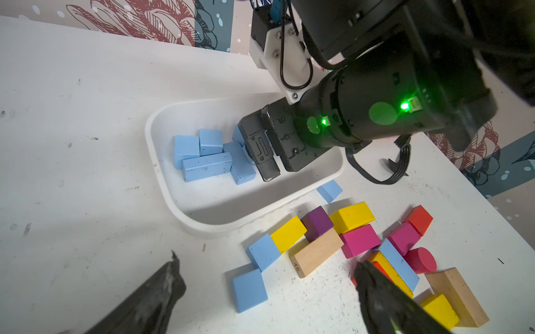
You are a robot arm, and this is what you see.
Along the line the hand is pointing, how far ahead of the fingertips does the tray at (231, 199) lie, in cm? Roughly is fine.

14 cm.

How far to the left or right of where the gripper is pointing is the blue bar at (398, 263), in cm? Roughly is fine.

Right 19 cm.

Operator check: the tray at (231, 199) left or right of TCP?

Left.

